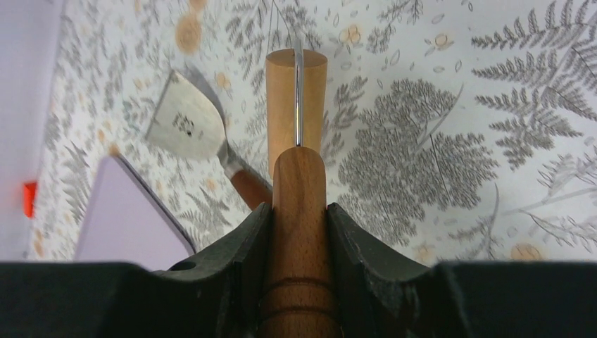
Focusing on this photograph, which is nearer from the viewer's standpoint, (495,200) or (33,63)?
(495,200)

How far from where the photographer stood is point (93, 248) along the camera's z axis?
522mm

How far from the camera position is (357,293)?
7.9cm

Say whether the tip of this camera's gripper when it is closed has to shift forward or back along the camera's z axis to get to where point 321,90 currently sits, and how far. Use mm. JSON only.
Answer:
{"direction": "forward", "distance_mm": 46}

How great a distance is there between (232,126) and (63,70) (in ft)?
1.15

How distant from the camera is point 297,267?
110 millimetres

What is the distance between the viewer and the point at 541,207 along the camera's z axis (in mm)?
197

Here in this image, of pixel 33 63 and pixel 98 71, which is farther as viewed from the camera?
pixel 33 63

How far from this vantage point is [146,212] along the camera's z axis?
41.9cm

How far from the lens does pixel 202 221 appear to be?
0.37 meters

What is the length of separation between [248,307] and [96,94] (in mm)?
460

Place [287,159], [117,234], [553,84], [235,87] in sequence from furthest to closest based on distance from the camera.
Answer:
[117,234], [235,87], [553,84], [287,159]

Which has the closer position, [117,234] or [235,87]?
[235,87]

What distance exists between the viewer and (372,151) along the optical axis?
24.7 centimetres

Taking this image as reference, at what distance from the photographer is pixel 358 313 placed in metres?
0.08

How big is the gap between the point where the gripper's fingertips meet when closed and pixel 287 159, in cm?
2.5

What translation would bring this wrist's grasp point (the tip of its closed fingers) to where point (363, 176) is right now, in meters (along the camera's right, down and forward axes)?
(0.053, -0.015, 0.105)

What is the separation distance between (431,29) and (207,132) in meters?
0.23

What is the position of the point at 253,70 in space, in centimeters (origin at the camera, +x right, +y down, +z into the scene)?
(-4.6, -9.7, 28.9)

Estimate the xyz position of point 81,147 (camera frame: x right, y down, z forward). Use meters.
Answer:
(-0.350, -0.040, 0.480)

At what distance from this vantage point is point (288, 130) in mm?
203

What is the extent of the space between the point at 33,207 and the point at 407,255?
751 millimetres

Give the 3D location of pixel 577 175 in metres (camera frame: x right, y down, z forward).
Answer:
(0.170, 0.002, 0.185)

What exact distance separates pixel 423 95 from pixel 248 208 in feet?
0.67

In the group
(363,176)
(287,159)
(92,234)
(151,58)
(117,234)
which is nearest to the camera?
(287,159)

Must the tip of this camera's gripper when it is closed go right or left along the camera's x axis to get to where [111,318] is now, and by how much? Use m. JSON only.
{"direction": "left", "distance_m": 0.021}

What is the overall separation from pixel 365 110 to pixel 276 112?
0.265 ft
